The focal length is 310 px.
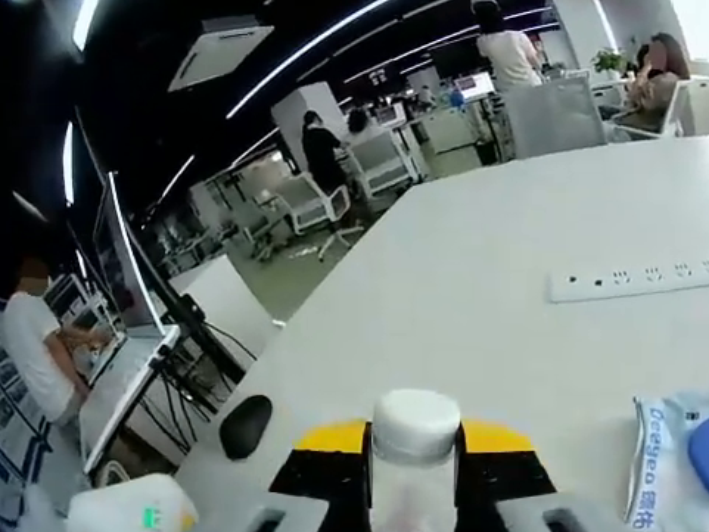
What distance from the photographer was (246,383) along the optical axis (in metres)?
0.470

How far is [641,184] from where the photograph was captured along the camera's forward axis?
0.367 meters

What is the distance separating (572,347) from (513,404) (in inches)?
3.25

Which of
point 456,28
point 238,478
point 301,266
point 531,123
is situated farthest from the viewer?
point 456,28

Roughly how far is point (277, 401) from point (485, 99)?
344.0 centimetres

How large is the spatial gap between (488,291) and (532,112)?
129.9 cm

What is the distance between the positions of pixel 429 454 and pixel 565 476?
157mm

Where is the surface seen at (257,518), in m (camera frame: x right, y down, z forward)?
(-0.024, 0.054, 0.049)

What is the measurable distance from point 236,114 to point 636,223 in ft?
19.625

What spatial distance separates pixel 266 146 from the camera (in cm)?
546.0

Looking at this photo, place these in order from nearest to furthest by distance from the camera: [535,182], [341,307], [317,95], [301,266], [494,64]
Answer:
[341,307] → [535,182] → [494,64] → [301,266] → [317,95]

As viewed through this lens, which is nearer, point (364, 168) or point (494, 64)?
point (494, 64)

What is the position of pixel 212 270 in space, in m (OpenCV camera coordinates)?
(-0.870, 0.018, 1.765)

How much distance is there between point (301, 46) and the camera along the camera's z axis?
370.5 cm

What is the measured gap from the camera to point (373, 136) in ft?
8.456

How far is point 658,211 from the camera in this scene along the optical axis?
293 mm

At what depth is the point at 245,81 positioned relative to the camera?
4029 millimetres

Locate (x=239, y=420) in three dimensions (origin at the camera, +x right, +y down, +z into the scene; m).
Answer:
(-0.158, 0.196, 0.350)

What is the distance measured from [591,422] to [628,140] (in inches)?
73.11

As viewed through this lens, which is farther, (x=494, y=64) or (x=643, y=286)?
(x=494, y=64)

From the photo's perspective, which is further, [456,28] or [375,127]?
[456,28]

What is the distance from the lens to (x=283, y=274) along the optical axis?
3.535 meters

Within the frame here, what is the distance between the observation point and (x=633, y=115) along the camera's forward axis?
1.084 meters
